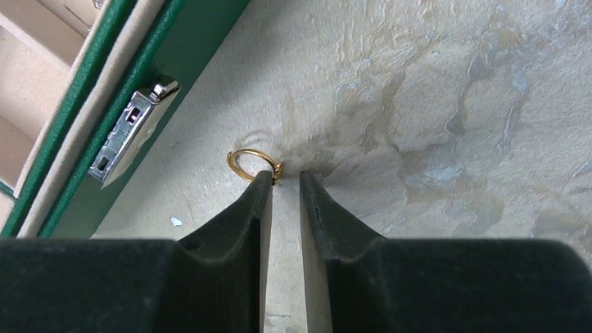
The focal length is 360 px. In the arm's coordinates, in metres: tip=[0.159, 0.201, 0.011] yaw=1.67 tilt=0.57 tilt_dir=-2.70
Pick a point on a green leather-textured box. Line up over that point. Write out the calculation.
Green leather-textured box: pixel (13, 136)
Spot straight below the gripper: (287, 173)
Offset right in the picture ≈ -0.082 m
Offset up in the picture ≈ 0.029 m
Picture right, in the arm's axes = (cos(yaw), sin(yaw)) = (cos(1.67), sin(1.67)) = (-0.099, 0.995)
Picture up, in the arm's axes = (-sin(yaw), cos(yaw)) = (-0.995, -0.099)
Move = offset right · picture right + offset up · picture up = -0.082 · (-0.099, 0.995) + 0.029 · (-0.995, -0.099) = (-0.021, -0.084) m
Target = tip + move = (0.159, 0.201) + (-0.021, -0.084) = (0.138, 0.117) m
Distance to move = √((-0.021)² + (-0.084)²) = 0.087 m
Lined up before moving (within 0.02 m)? 0.087 ≥ 0.02, so no
